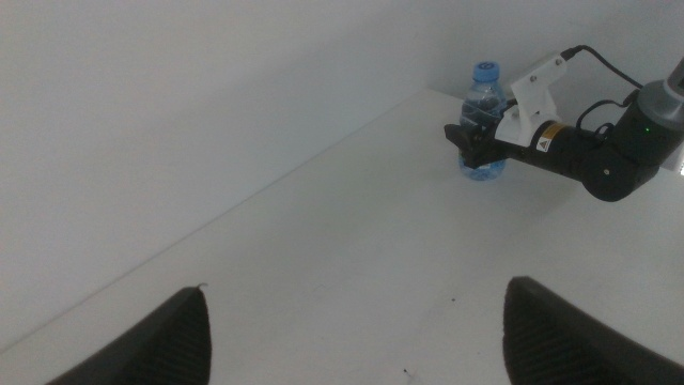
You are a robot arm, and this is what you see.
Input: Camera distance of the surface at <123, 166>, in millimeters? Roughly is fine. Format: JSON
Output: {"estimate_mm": 593}
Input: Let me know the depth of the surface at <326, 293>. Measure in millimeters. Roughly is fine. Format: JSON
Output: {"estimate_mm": 577}
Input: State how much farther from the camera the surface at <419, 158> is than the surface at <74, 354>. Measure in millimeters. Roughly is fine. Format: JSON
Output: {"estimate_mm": 169}
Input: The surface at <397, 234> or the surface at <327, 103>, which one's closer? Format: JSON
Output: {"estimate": "surface at <397, 234>"}
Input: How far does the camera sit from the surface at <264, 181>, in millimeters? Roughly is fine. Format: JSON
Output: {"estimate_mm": 757}
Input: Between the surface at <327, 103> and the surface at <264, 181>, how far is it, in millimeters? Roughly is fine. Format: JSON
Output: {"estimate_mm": 160}
